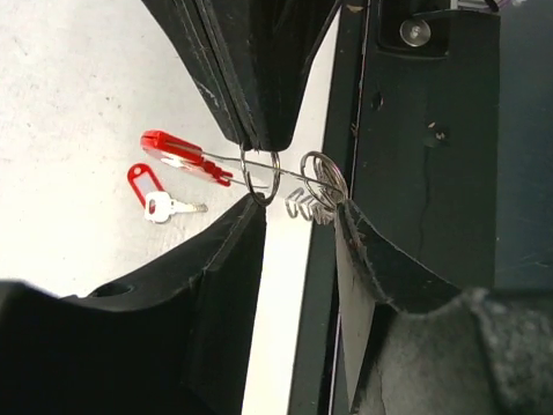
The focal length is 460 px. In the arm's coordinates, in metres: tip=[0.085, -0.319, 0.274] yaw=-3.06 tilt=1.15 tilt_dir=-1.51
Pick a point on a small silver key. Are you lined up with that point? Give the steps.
Small silver key: pixel (161, 206)
Spot straight below the gripper: (297, 251)
Offset right in the image ≈ -0.121 m
Offset up in the image ≈ 0.036 m
Image right, in the arm's axes = (cos(yaw), sin(yaw)) = (cos(-3.06), sin(-3.06)) = (-0.997, -0.082)
Image up, in the arm's axes = (-sin(yaw), cos(yaw)) = (0.082, -0.997)
Move = offset right × image right + offset up × image up = -0.121 × (-0.997, -0.082) + 0.036 × (0.082, -0.997) = (0.124, -0.026) m
New position = tip + move = (0.085, -0.319) + (0.124, -0.026) = (0.209, -0.345) m
Distance to move = √(0.124² + (-0.026)²) = 0.127 m
Lined up (within 0.02 m)? 0.127 ≥ 0.02, so no
